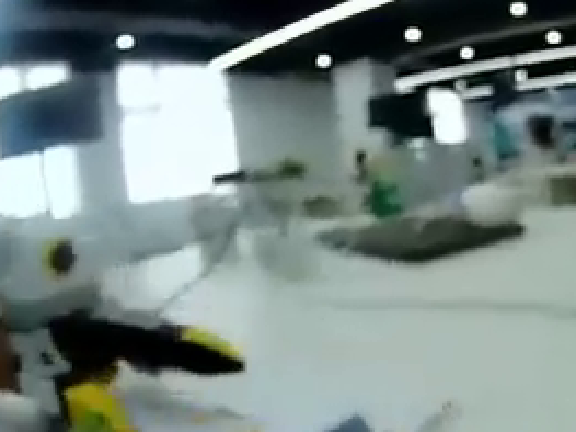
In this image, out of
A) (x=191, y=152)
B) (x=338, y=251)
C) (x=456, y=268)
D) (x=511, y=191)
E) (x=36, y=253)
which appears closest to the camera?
(x=36, y=253)

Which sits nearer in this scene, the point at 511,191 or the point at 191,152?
the point at 511,191

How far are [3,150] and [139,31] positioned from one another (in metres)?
2.651

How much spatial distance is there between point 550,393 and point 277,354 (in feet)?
0.757

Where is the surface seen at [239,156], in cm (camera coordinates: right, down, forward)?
(-57.3, -69.1, 543.2)

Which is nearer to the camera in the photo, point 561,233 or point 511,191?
point 561,233

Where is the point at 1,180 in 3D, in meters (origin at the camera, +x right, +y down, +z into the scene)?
(-2.660, -0.343, 3.676)

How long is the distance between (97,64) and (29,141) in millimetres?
2760

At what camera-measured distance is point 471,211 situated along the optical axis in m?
0.734

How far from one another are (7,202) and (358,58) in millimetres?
4436

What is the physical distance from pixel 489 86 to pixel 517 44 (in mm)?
644

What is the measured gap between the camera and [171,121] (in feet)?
16.351

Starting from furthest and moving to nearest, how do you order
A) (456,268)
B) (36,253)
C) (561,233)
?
(561,233), (456,268), (36,253)

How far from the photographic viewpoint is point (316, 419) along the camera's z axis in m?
0.266

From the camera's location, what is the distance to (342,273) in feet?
2.182

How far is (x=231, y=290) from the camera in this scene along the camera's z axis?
26.90 inches

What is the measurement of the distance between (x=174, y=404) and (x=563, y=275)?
1.376ft

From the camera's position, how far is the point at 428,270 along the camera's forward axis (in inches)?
23.10

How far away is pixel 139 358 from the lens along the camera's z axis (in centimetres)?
28.7

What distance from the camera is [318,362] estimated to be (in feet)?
1.167

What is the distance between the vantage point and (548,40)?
4.536m

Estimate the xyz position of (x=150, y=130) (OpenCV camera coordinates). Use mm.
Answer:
(-1505, -914, 4818)

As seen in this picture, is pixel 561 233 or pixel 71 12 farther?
pixel 71 12
